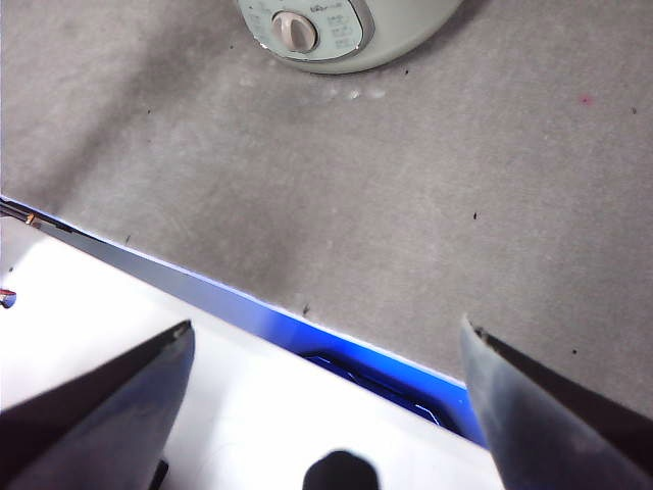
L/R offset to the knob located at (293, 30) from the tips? left: 0.034 m
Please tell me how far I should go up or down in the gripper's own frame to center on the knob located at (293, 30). up: 0.098 m
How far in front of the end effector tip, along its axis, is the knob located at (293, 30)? 0.313 m
